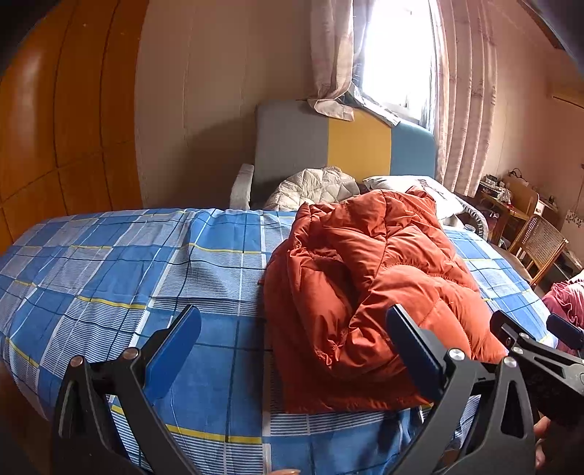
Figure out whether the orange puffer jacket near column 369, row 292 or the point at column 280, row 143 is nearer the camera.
the orange puffer jacket near column 369, row 292

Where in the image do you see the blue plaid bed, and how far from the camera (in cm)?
column 128, row 278, 31.9 cm

